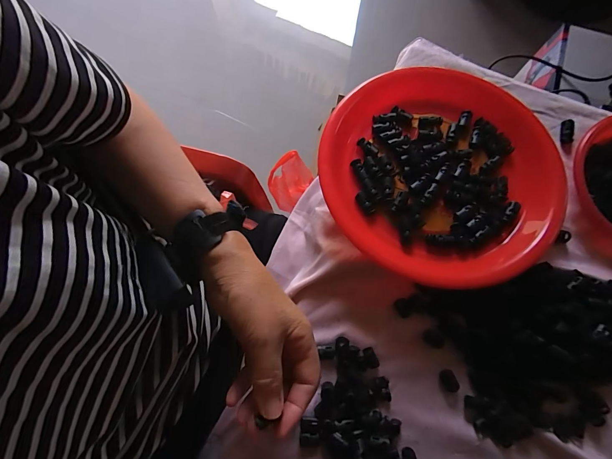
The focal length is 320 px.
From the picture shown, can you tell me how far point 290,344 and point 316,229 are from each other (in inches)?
5.82

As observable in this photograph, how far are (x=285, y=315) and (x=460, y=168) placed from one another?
25.1 centimetres

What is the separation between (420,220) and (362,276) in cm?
8.7

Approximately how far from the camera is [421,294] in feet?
1.137

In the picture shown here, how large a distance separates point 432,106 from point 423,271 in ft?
0.690

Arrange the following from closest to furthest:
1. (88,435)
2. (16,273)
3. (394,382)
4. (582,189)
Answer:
(16,273)
(88,435)
(394,382)
(582,189)

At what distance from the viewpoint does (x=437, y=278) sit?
31.3cm

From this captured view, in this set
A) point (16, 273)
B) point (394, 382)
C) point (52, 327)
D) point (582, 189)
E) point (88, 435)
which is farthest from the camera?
point (582, 189)

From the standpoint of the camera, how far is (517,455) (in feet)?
1.031

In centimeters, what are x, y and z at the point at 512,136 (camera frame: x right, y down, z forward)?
(23.8, -10.7, 37.1)

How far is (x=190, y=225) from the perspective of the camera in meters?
0.272

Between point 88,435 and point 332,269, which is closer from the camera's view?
point 88,435

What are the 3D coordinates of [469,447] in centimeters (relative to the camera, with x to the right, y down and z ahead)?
(16.1, 21.4, 31.7)

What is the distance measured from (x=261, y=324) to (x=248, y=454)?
0.170 metres

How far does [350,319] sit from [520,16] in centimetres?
125.8

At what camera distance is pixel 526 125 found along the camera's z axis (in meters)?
0.362

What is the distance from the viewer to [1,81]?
0.165m

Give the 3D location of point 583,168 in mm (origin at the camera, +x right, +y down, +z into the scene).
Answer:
(322, -70, 374)

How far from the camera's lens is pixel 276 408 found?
0.247m

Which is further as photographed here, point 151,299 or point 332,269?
point 332,269

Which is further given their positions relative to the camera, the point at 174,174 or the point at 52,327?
the point at 174,174

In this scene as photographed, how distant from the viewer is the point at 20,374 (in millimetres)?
191

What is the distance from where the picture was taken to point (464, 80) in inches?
15.16
